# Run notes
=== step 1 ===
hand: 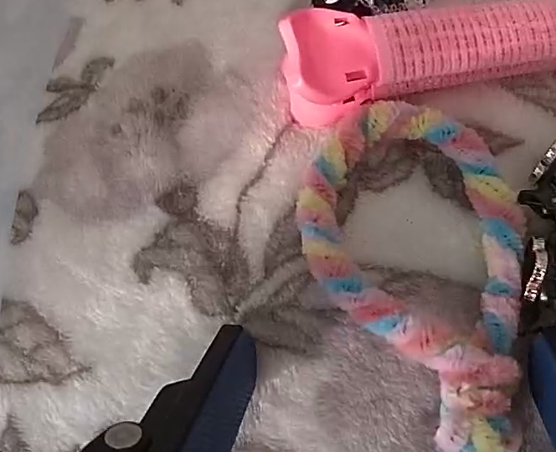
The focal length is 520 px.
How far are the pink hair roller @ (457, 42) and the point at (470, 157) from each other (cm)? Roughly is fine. 3
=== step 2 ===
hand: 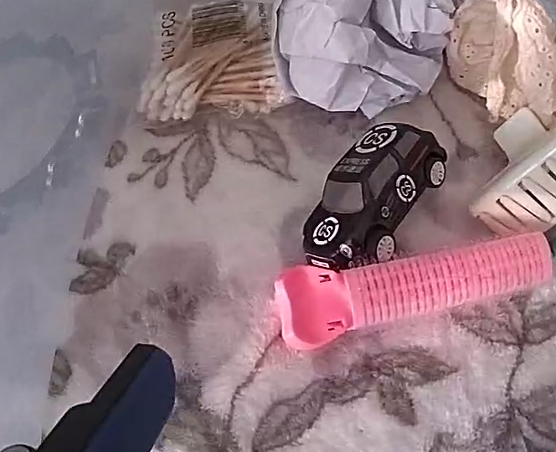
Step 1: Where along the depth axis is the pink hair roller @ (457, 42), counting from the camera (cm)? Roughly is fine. 14
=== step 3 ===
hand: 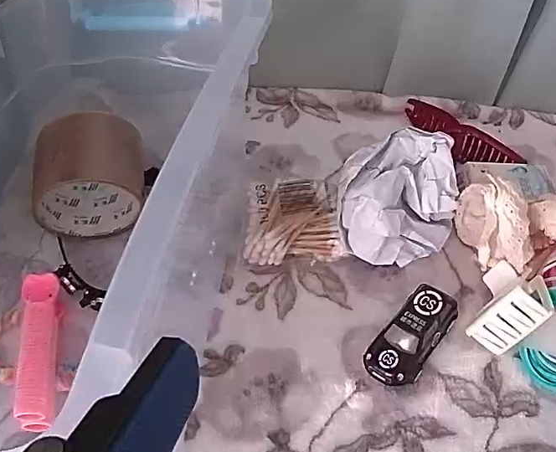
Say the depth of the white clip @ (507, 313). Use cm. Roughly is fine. 29
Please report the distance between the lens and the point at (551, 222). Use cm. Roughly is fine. 31
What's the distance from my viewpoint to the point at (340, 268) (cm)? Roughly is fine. 37
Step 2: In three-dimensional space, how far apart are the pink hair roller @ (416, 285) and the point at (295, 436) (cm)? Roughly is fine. 7
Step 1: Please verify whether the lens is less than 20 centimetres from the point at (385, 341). yes
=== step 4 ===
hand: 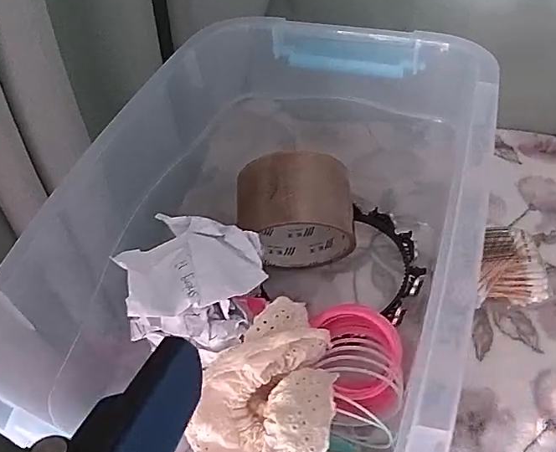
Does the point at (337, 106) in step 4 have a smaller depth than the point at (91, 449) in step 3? no
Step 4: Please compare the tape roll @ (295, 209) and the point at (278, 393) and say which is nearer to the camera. point at (278, 393)
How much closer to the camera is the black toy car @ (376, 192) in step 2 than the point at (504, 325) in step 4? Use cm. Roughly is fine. 19
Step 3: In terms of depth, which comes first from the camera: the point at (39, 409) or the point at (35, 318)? point at (39, 409)
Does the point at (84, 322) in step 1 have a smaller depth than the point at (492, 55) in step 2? yes
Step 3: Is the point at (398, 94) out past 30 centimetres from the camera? yes
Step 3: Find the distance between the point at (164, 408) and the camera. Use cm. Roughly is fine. 10
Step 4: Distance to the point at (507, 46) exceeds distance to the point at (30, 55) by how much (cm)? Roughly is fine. 11
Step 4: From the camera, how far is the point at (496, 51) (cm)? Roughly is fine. 39
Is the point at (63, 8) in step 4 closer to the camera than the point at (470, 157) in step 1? no
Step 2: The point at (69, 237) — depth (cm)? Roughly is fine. 22
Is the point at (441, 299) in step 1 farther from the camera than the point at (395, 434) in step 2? no
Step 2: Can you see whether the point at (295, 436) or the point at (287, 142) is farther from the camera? point at (287, 142)
